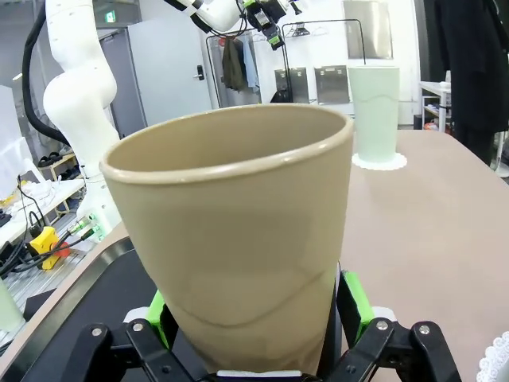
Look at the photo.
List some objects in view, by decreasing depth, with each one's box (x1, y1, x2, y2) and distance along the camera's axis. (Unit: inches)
gray door: [101, 29, 147, 138], 159.1 in
light blue shirt: [240, 35, 259, 92], 139.3 in
gray door: [128, 10, 212, 126], 138.7 in
dark green jacket: [223, 38, 247, 92], 136.6 in
green exit sign: [105, 10, 116, 23], 127.9 in
white side table: [420, 81, 451, 132], 80.8 in
black coat: [435, 0, 509, 132], 45.8 in
yellow plastic device: [29, 227, 60, 270], 21.0 in
white lace coaster: [352, 153, 407, 171], 17.3 in

